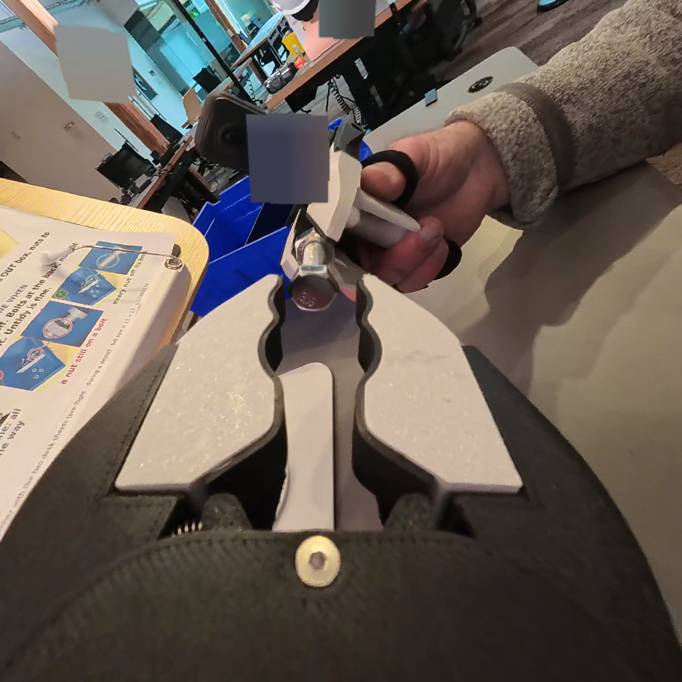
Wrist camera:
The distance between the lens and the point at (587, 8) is 78.2 inches.
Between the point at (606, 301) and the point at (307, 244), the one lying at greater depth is the point at (606, 301).
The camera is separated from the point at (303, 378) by 14.6 inches.
